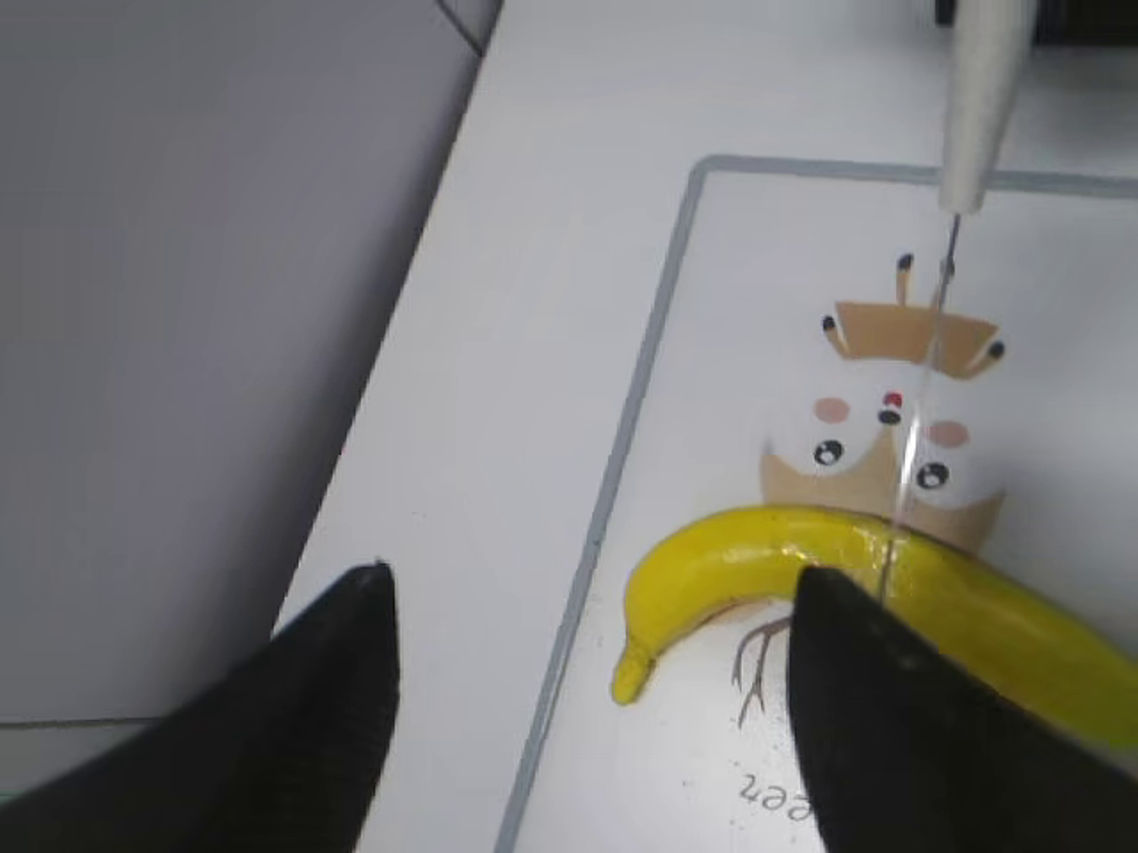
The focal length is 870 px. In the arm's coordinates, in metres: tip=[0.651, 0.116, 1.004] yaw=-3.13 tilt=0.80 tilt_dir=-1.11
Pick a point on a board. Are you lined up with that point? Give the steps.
Board: pixel (747, 320)
Spot straight below the gripper: (841, 691)
Offset right in the image ≈ -0.023 m
Offset up in the image ≈ 0.147 m
Image right, in the arm's axes = (cos(yaw), sin(yaw)) = (cos(-3.13), sin(-3.13)) = (-1.000, -0.012)
Image up, in the arm's axes = (-sin(yaw), cos(yaw)) = (0.012, -1.000)
Move = offset right × image right + offset up × image up = -0.023 × (-1.000, -0.012) + 0.147 × (0.012, -1.000) = (0.025, -0.147) m
Goal = tip + move = (0.651, 0.116) + (0.025, -0.147) = (0.676, -0.031) m
Length of the move = √(0.025² + (-0.147)²) = 0.149 m
Lined up (within 0.02 m)? 0.149 ≥ 0.02, so no
